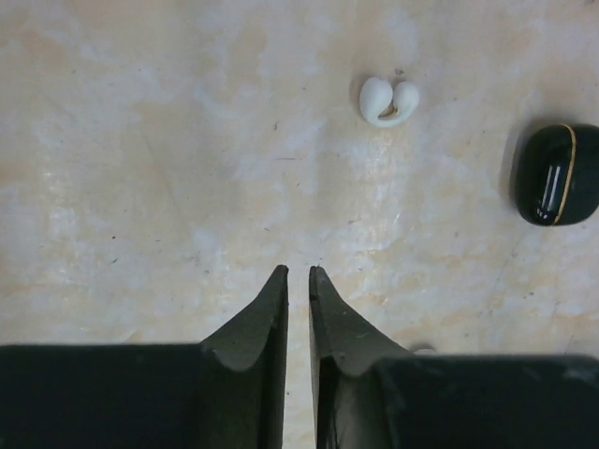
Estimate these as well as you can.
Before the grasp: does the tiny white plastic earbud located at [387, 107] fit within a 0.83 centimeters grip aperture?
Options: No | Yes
No
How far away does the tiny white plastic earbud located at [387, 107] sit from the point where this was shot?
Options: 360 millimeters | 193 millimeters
193 millimeters
